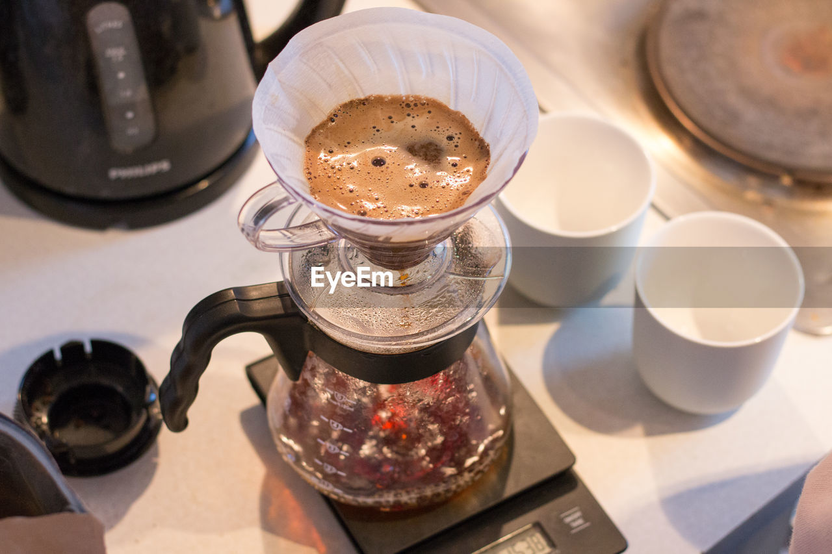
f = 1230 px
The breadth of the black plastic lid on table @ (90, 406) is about 3.0 inches.
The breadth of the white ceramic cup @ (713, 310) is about 3.3 inches.
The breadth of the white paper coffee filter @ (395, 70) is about 4.2 inches.
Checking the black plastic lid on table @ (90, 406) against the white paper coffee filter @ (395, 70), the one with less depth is the white paper coffee filter.
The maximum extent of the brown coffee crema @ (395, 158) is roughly 2.9 inches.
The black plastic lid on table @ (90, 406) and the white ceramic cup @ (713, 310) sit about 13.7 inches from each other.
